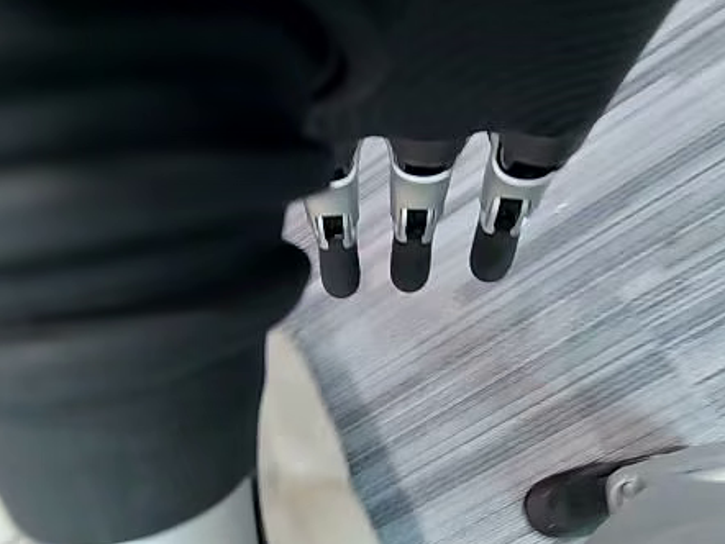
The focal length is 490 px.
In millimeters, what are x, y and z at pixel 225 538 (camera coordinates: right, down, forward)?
(-18, 36, 63)

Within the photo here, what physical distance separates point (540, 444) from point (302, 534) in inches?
11.95

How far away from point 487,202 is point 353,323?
58.0 centimetres

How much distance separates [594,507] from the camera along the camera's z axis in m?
0.49

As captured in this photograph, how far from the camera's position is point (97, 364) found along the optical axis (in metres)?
0.05

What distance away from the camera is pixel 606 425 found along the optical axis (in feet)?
1.79

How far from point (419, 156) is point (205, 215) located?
0.09 m

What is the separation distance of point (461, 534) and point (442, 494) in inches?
2.03

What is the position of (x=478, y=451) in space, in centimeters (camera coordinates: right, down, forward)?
(14.4, 22.3, 59.0)

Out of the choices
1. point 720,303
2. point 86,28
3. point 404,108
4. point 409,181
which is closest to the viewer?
point 86,28

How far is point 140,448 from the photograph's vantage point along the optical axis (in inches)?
2.14

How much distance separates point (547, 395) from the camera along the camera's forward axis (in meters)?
0.58

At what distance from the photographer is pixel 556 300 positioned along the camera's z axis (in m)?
0.61

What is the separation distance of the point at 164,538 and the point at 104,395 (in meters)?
0.02

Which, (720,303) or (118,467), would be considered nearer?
(118,467)

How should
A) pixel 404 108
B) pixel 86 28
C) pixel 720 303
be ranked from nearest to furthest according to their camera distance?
pixel 86 28 < pixel 404 108 < pixel 720 303

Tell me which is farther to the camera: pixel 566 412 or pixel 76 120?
pixel 566 412

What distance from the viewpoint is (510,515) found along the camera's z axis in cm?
55.2

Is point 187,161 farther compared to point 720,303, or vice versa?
point 720,303

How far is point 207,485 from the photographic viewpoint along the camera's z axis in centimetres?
6.0

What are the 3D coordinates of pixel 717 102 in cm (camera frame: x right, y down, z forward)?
(43.5, -20.6, 61.9)

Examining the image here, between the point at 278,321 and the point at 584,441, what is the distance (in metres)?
0.58

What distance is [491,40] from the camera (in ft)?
0.19
